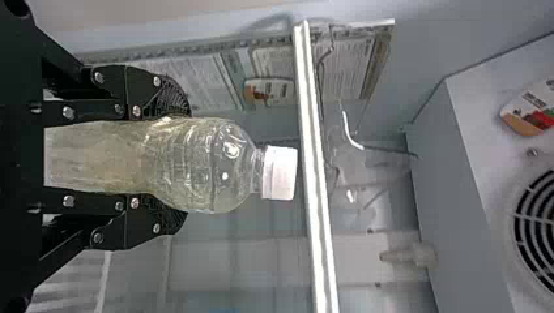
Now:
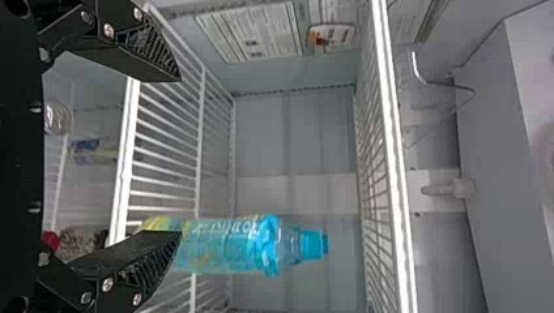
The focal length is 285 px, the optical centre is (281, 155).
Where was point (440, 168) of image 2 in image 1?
[399, 231]
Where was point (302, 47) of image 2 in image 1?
[240, 101]
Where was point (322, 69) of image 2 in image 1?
[267, 124]
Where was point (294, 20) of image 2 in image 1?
[226, 72]
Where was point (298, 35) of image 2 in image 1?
[233, 88]
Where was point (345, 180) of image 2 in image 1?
[296, 246]
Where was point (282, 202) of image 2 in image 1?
[225, 272]
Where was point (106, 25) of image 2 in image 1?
moved
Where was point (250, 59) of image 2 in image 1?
hidden
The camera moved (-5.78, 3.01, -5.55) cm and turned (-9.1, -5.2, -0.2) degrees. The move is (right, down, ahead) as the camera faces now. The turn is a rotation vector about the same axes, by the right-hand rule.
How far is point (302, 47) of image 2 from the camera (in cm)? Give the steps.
Same point in image 1: (240, 101)
Lens distortion: small
Corrected for the turn = (240, 101) rotated by (9.1, 5.2, 0.2) degrees = (265, 53)
Shift in x = 265 − 302 = -37 px
Pixels from centre = 265 − 281 = -16 px
Depth = (focal length × move right − pixels from centre × move ahead) ÷ shift = (285 × (-5.78) − (-16) × (-5.55)) ÷ (-37) = (-1647.3 − 88.8) ÷ (-37) = -1736.1 ÷ (-37) = 46.9 cm
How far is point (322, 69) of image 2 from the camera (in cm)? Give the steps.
Same point in image 1: (267, 124)
Lens distortion: small
Corrected for the turn = (267, 124) rotated by (9.1, 5.2, 0.2) degrees = (293, 77)
Shift in x = 293 − 322 = -29 px
Pixels from centre = 293 − 281 = 12 px
Depth = (focal length × move right − pixels from centre × move ahead) ÷ shift = (285 × (-5.78) − 12 × (-5.55)) ÷ (-29) = (-1647.3 − (-66.6)) ÷ (-29) = -1580.7 ÷ (-29) = 54.5 cm
